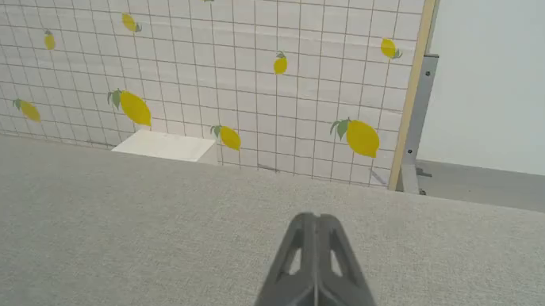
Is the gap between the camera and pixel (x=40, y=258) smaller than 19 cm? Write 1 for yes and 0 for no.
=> 0
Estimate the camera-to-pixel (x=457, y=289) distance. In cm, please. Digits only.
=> 29.1
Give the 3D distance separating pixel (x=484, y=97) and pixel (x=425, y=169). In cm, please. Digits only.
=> 24.2
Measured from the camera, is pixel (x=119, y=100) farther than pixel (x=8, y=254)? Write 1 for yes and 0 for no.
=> 1
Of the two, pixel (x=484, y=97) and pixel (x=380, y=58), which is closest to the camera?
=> pixel (x=380, y=58)
